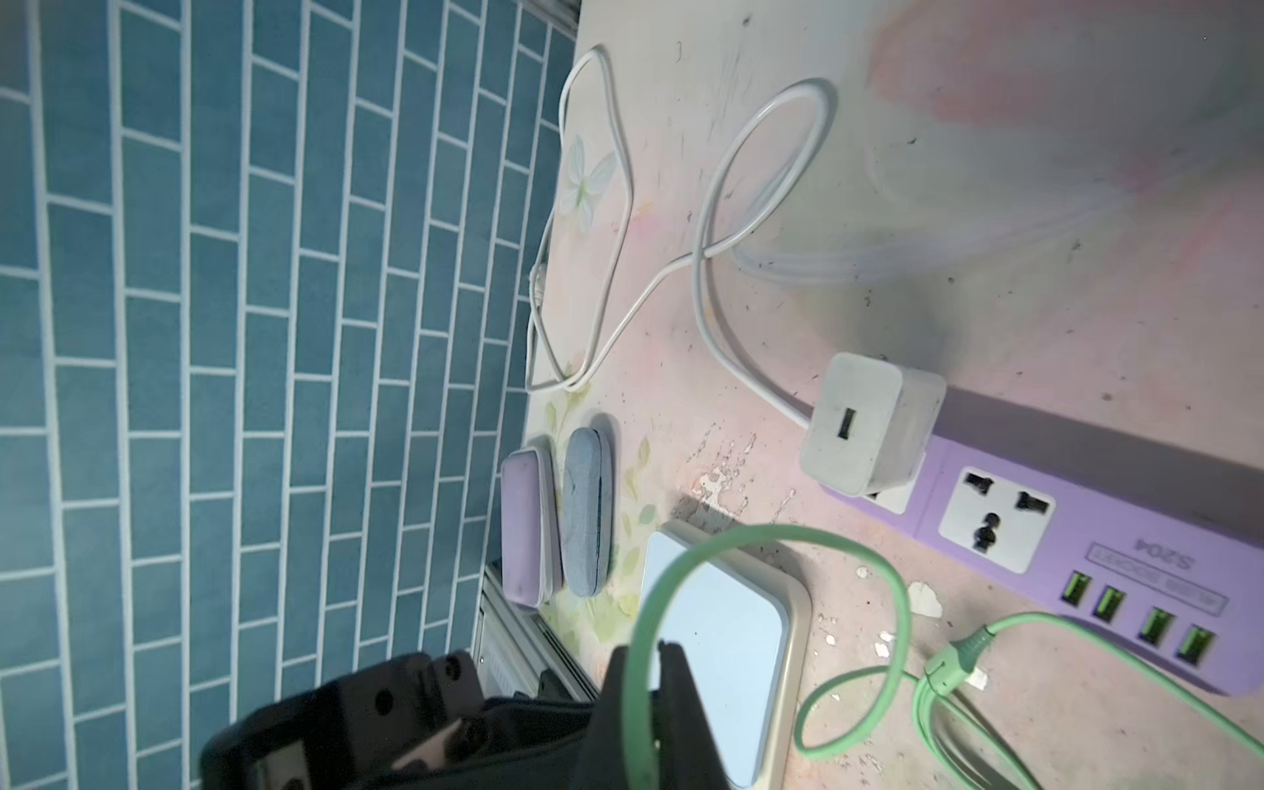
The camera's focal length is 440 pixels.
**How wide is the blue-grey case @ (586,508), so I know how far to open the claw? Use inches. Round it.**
About 2 in.

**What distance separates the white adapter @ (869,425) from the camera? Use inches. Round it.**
I'd say 7 in.

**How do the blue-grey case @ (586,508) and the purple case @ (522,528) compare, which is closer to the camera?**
The blue-grey case is closest.

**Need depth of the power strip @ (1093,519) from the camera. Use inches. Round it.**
7 in from the camera.

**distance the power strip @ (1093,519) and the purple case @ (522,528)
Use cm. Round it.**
Close to 49 cm.

